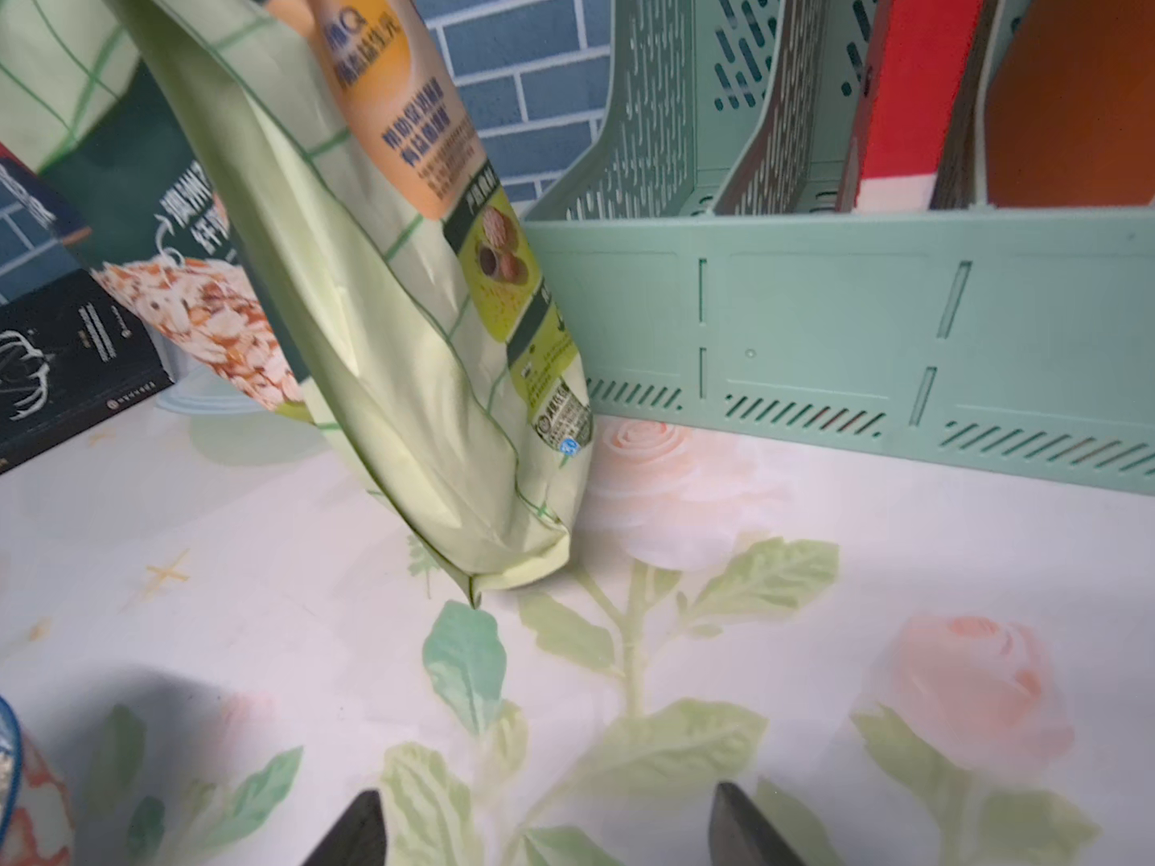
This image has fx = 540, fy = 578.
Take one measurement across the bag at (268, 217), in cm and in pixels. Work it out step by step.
True span ≈ 11.3 cm
Opposite edges: (156, 329), (437, 52)
Span in pixels = √((437 - 156)² + (329 - 52)²) = 395 px
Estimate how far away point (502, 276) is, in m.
0.164
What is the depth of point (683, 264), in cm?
21.6
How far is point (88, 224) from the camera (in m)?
0.150
